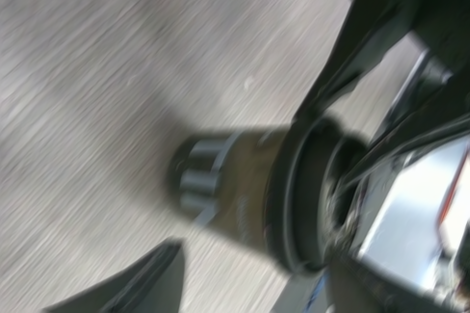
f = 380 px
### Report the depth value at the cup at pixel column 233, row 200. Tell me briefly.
Somewhere near 192 mm.

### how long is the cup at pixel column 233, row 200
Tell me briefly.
around 113 mm

